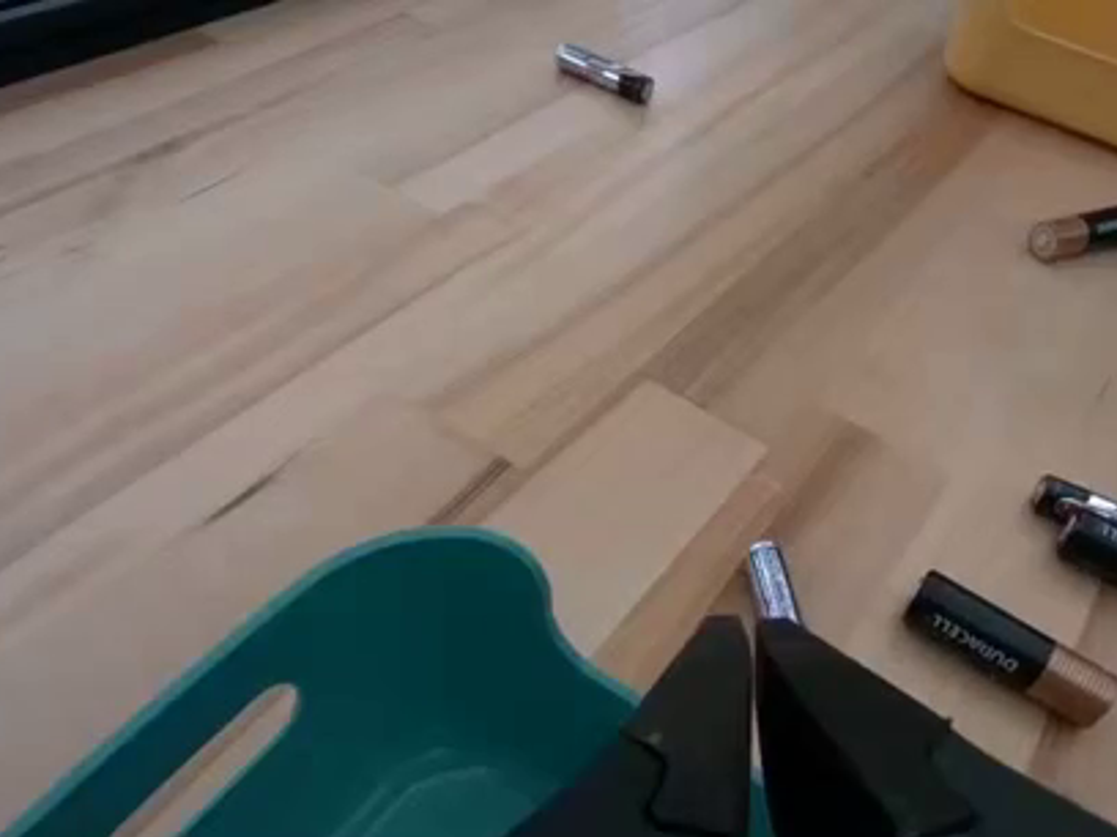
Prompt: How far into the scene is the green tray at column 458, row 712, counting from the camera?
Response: Approx. 16 centimeters.

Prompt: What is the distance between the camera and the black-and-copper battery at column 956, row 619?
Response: Approx. 21 centimeters.

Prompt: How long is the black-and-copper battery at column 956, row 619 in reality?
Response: Approx. 5 centimeters.

